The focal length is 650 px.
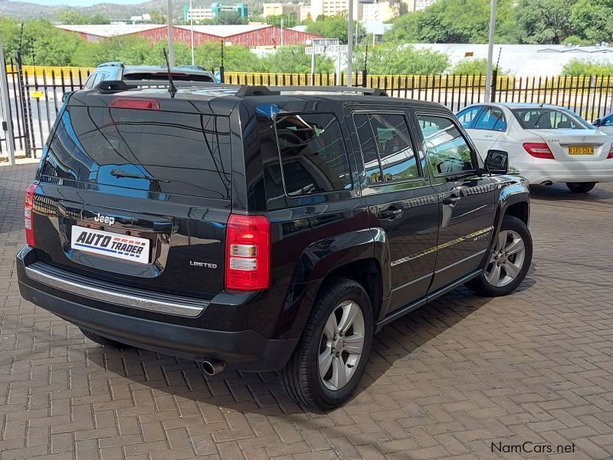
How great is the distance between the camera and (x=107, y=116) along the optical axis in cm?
373

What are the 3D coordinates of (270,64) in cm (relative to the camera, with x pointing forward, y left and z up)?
(5606, 305, 1420)

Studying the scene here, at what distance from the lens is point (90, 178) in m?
3.74

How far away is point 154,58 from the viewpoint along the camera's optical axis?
52.3m

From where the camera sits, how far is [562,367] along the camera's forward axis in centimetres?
465

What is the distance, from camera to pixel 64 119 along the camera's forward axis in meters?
3.96

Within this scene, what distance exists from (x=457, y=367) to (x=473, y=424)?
0.81m

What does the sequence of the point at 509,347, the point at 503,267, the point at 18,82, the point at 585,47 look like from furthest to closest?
the point at 585,47
the point at 18,82
the point at 503,267
the point at 509,347

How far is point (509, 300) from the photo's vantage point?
6137 millimetres

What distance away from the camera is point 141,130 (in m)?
3.58

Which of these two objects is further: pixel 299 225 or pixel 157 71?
pixel 157 71

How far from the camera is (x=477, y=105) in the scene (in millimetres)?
12430

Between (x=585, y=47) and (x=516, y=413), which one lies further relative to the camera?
(x=585, y=47)

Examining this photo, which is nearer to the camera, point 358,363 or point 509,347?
point 358,363

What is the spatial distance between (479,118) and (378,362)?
8455 millimetres

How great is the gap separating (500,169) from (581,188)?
24.7 ft

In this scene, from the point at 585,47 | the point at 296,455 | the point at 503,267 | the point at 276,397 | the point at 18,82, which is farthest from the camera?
the point at 585,47

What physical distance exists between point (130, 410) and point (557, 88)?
1801cm

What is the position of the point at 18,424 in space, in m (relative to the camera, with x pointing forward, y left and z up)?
(3.71, 1.63, -1.10)

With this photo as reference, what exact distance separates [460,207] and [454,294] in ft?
5.04

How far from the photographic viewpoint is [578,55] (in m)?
61.8

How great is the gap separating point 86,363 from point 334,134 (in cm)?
233

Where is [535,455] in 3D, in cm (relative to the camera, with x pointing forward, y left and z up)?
(353, -123, -121)
